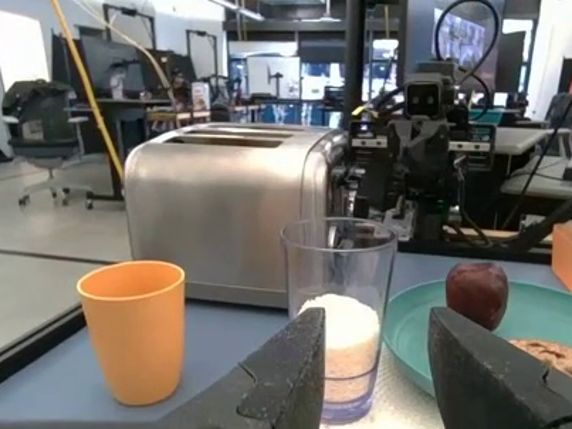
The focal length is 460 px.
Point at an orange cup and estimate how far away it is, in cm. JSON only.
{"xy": [119, 327], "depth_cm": 34.9}
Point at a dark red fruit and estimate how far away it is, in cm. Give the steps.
Location: (476, 280)
Endpoints: (446, 296), (507, 296)
Span in pixels = 507 - 446 = 61 px
Physical span ≈ 6.0 cm
Depth = focal length * physical span / span in pixels = 460 * 6.0 / 61 = 45.2 cm
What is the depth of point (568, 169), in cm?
109.3
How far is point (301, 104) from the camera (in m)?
4.650
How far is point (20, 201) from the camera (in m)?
4.474
